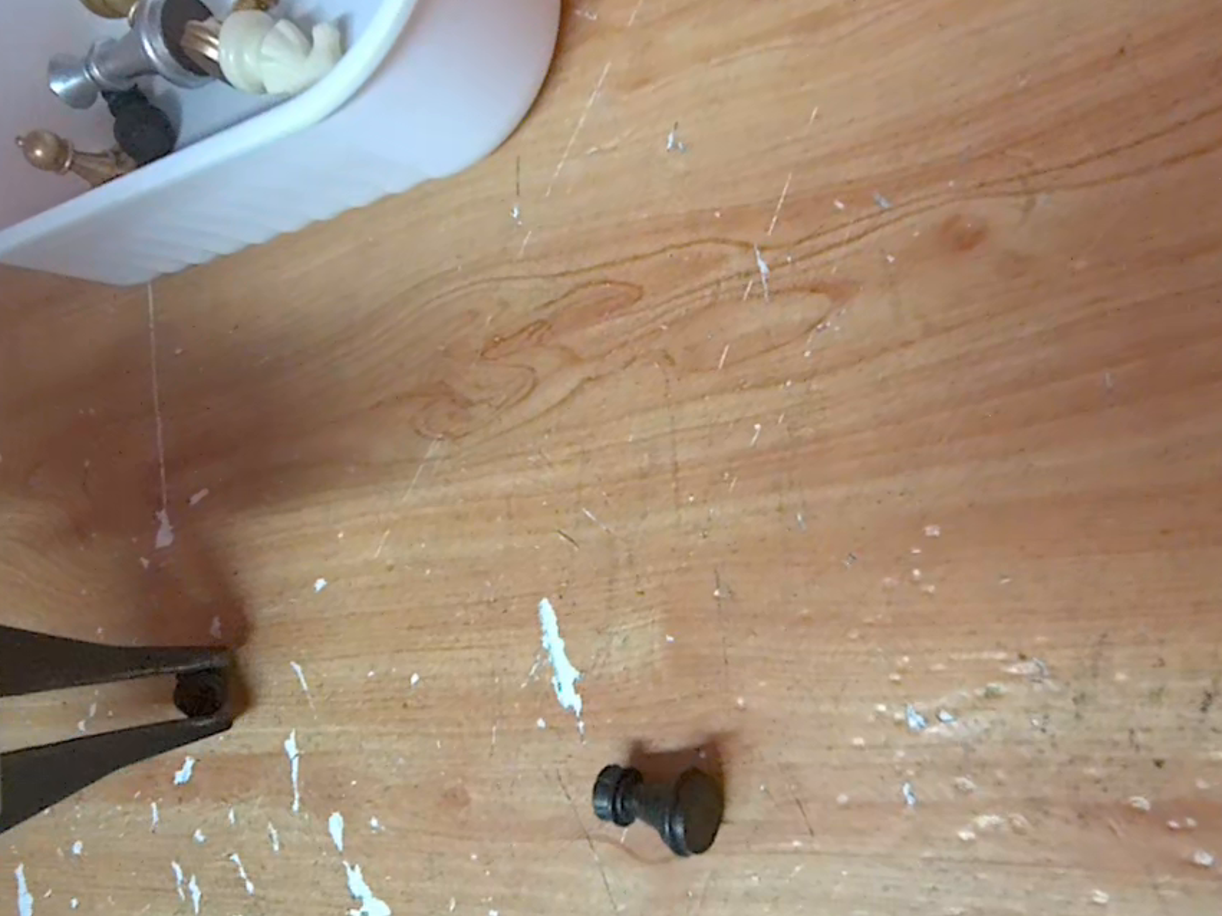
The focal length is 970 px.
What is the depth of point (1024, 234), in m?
0.202
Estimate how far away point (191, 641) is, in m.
0.325
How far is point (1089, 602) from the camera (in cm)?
18.7
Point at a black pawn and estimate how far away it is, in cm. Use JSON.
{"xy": [678, 803], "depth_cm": 20.9}
